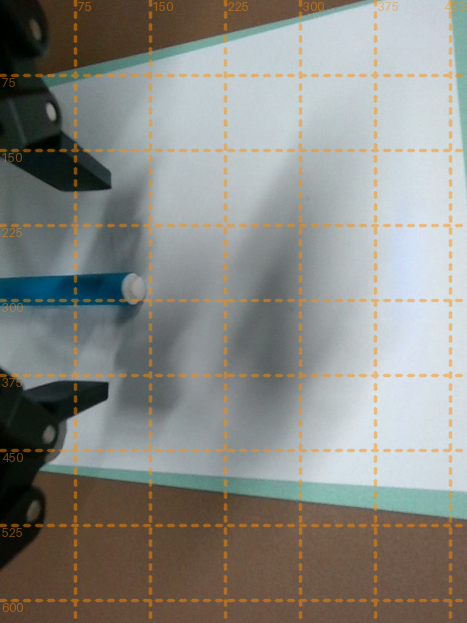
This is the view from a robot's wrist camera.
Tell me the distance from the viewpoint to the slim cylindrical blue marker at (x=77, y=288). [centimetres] roughly 18.4 centimeters
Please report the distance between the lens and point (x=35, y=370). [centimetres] roughly 20.3 centimeters
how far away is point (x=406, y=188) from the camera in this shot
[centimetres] roughly 15.9 centimeters
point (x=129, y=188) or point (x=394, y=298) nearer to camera point (x=394, y=298)
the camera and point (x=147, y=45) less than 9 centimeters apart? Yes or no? no
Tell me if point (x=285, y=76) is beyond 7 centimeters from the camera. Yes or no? yes
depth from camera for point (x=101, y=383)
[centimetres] roughly 14.4 centimeters
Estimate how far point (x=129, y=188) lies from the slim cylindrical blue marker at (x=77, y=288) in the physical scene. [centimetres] roughly 5.9 centimeters
